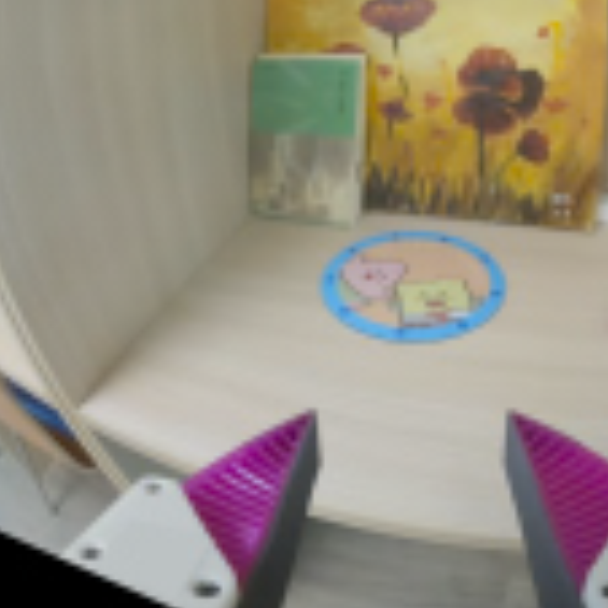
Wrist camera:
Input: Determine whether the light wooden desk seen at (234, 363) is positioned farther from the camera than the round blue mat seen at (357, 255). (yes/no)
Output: no
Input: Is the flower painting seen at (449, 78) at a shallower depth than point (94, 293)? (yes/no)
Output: no
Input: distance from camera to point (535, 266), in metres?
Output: about 0.533 m
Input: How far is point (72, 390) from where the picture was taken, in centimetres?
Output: about 43.9 cm
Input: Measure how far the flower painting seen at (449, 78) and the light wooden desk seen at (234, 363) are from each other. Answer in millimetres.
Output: about 451 mm
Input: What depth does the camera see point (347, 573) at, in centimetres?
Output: about 95.9 cm
